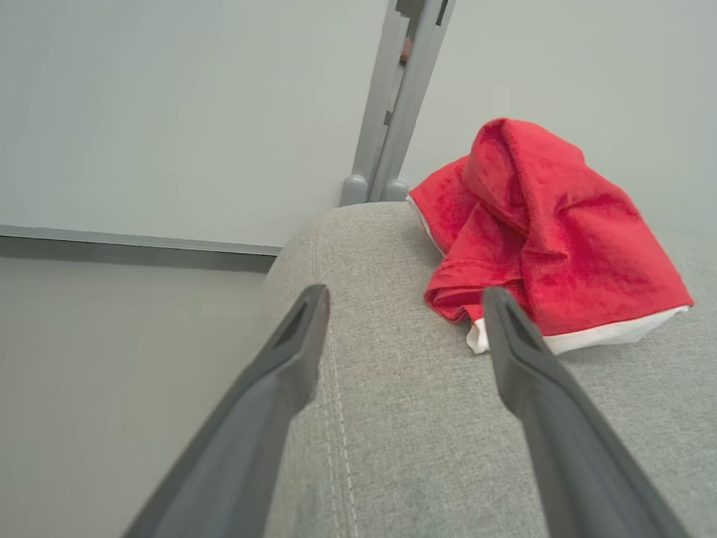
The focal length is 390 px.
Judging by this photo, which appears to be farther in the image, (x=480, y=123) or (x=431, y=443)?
(x=480, y=123)

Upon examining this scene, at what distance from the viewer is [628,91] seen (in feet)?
1.958

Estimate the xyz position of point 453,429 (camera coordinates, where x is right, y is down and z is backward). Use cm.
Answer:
(4.7, 7.9, -18.4)

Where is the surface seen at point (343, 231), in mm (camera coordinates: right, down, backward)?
(-11, -31, -328)

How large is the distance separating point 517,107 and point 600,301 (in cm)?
48.8

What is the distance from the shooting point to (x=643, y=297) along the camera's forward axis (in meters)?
0.200

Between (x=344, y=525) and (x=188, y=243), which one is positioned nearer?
(x=344, y=525)

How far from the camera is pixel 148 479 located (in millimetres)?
457

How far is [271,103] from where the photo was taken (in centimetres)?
56.2

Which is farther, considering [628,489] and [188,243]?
[188,243]

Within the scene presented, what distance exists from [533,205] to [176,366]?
54.9cm

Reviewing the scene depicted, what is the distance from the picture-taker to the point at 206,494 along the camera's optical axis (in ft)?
0.195

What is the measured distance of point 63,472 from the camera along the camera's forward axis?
44.7 centimetres

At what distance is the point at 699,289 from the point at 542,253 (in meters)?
0.208

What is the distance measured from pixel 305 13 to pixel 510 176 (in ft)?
1.350

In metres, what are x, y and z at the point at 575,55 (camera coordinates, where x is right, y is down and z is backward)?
(0.317, -0.313, -0.558)

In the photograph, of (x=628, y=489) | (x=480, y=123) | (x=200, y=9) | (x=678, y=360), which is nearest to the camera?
(x=628, y=489)

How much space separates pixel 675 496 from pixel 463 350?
122 mm

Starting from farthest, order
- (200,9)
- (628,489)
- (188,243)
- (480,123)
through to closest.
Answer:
(188,243)
(480,123)
(200,9)
(628,489)

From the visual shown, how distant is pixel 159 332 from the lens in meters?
0.625

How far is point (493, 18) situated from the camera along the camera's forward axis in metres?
0.520

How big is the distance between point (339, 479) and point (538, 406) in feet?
0.451

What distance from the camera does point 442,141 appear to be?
2.050 ft
